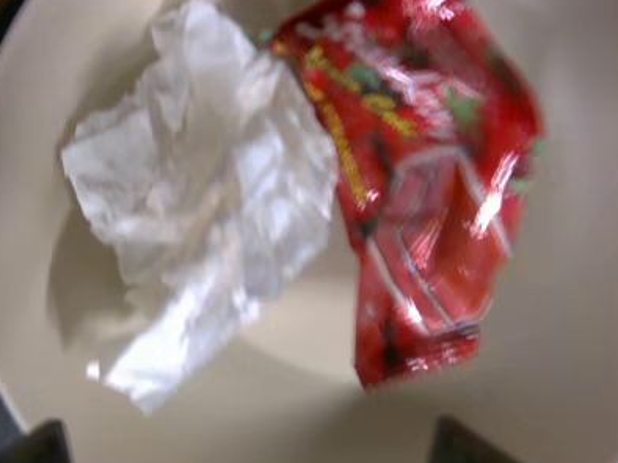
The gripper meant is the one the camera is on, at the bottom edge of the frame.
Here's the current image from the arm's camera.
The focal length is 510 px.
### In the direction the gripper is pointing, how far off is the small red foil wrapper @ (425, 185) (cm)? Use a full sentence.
Ignoring sideways offset, the small red foil wrapper @ (425, 185) is ahead of the fingertips along the gripper's pointing direction by 6.2 centimetres.

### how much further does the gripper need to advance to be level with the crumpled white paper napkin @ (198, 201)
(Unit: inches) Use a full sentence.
The axial distance from the jaws to the crumpled white paper napkin @ (198, 201) is 2.1 inches.

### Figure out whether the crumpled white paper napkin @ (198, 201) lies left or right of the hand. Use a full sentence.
To bring the tool in line with the crumpled white paper napkin @ (198, 201), nudge it left.

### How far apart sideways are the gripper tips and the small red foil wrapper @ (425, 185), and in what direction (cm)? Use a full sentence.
Taken left-right from the claw, the small red foil wrapper @ (425, 185) is located 4.7 centimetres to the right.

